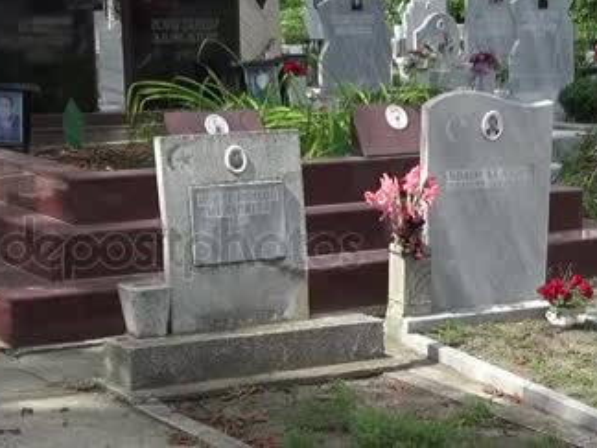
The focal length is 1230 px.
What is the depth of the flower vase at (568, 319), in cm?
665.2
